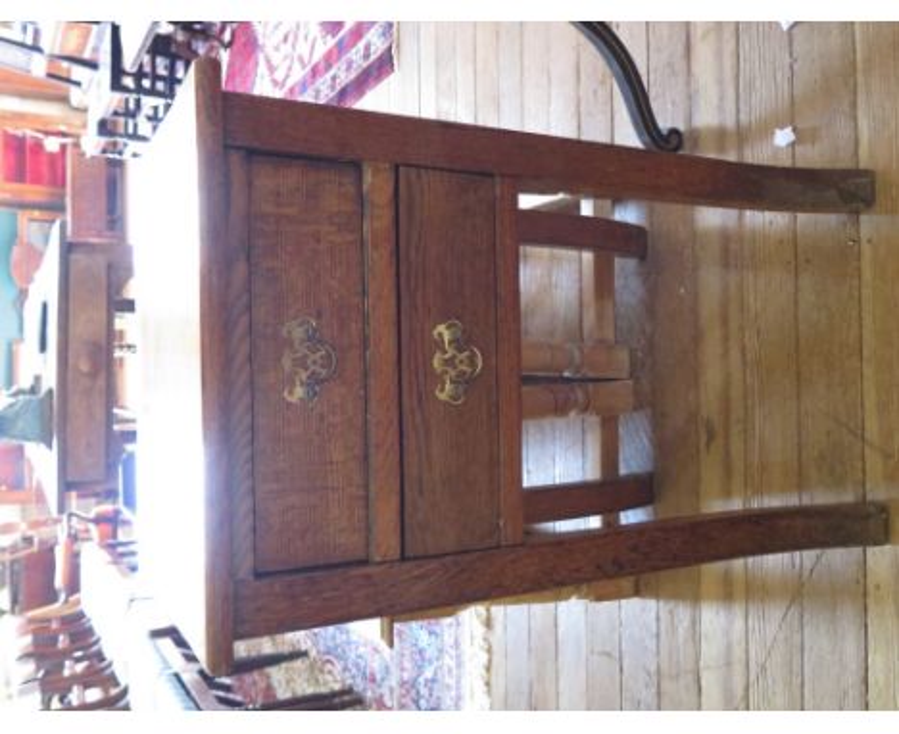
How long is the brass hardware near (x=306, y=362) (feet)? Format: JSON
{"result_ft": 0.3}

